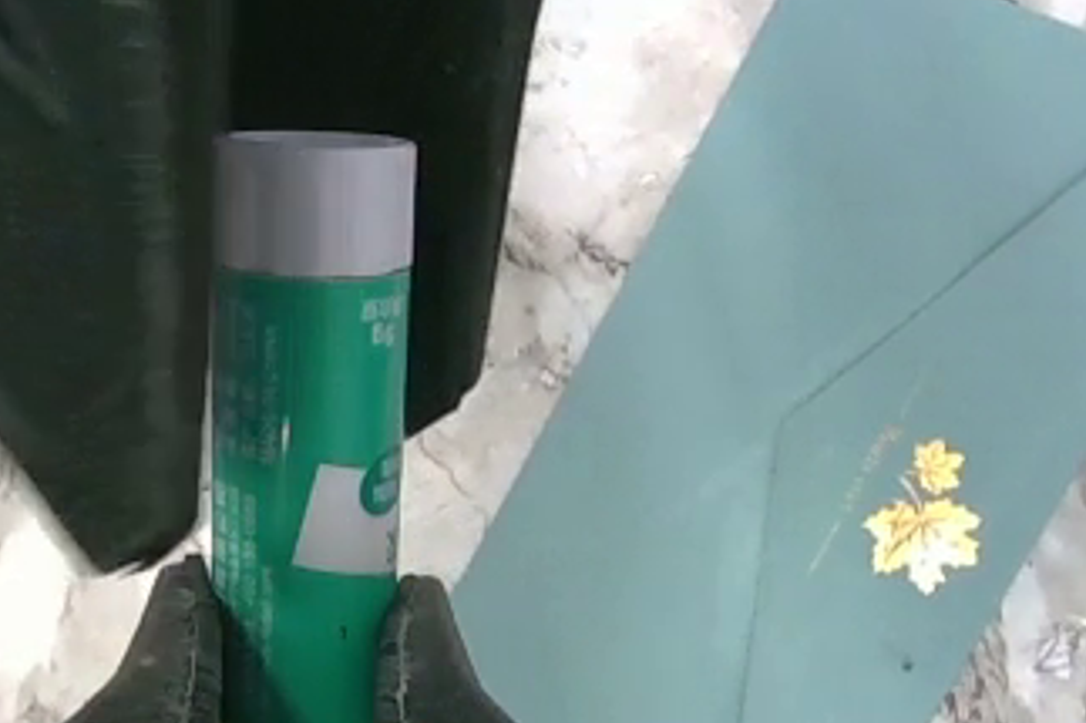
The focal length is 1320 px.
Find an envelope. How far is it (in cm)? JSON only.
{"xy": [936, 223], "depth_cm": 30.2}
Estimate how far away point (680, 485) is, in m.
0.315
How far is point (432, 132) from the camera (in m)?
0.134
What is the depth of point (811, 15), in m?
0.315
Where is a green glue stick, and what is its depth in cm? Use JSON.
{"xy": [311, 203], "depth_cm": 11.6}
